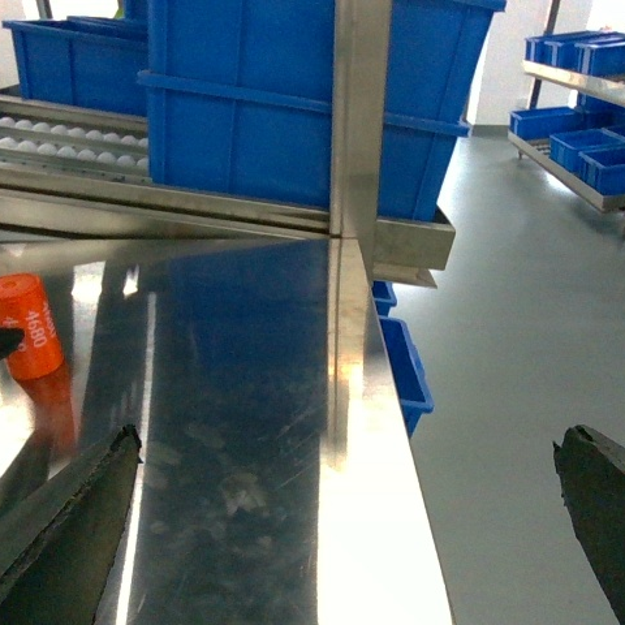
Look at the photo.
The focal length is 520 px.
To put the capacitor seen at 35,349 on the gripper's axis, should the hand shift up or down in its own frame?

Down.

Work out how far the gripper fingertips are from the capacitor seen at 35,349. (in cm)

About 42.1 centimetres.

